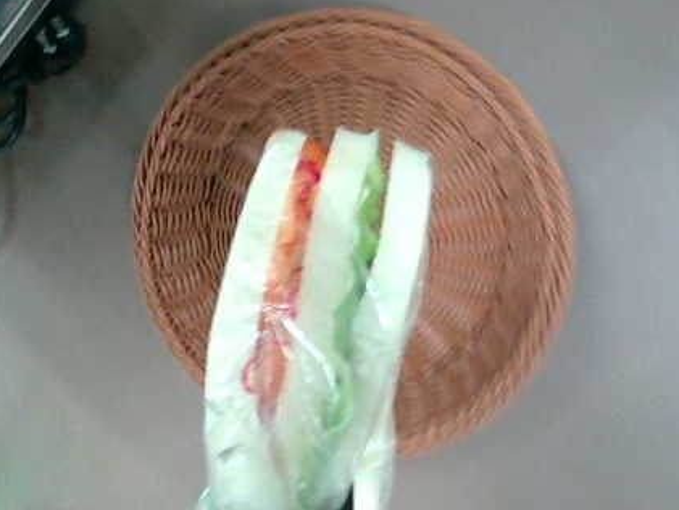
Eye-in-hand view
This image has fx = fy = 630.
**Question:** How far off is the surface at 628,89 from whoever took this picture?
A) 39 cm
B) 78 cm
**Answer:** A

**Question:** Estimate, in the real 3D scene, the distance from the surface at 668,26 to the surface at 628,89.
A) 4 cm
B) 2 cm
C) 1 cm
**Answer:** A

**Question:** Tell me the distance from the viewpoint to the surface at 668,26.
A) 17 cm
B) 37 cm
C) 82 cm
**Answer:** B

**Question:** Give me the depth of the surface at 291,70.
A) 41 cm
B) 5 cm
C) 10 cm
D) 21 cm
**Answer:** A

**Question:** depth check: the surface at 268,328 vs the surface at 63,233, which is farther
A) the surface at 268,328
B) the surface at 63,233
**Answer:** B

